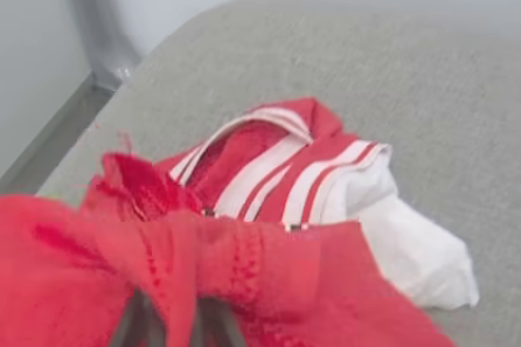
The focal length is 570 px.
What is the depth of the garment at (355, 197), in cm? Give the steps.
Actual span ≈ 13.0 cm
Edge pixels: (213, 133), (467, 247)
Span in the image = √((467 − 213)² + (247 − 133)²) = 278 px
Distance = focal length × actual span / span in the image = 570 × 13.0 / 278 = 26.7 cm
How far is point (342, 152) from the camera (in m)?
0.262
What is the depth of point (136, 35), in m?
0.741
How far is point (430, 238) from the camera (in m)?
0.229
